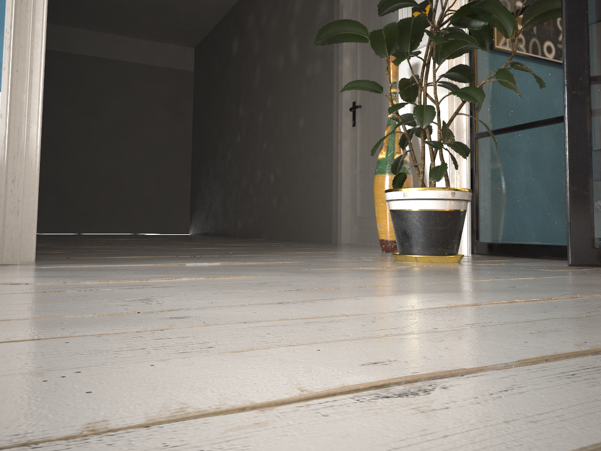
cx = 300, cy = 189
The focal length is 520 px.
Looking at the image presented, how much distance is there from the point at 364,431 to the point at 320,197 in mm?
4148

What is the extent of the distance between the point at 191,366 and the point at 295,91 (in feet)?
15.3

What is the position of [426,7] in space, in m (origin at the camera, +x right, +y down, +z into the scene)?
(0.72, -1.04, 2.97)

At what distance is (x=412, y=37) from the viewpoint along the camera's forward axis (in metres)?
2.22

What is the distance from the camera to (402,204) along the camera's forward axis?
209cm

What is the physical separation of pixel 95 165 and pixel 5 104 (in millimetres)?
6140

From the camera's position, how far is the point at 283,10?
5.35 m

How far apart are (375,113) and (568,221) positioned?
237 centimetres

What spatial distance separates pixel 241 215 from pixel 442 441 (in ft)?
19.4

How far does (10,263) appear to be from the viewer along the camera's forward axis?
1.70 metres

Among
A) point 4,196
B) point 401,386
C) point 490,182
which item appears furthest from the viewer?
point 490,182

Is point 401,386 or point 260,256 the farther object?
point 260,256

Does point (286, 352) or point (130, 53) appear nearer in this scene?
point (286, 352)

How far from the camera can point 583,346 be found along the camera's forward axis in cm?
58

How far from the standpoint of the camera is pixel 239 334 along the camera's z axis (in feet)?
2.11

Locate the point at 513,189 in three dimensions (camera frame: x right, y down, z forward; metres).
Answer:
(1.06, 0.00, 2.58)

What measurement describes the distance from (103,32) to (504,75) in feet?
23.3

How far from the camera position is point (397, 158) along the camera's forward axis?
2.35 meters

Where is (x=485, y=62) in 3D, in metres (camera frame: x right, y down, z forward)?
(0.99, -0.68, 2.77)

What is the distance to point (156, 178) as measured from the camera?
8023mm

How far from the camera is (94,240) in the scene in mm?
4360

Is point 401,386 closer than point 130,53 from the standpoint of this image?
Yes

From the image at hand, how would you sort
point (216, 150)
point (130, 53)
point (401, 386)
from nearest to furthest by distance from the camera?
1. point (401, 386)
2. point (216, 150)
3. point (130, 53)
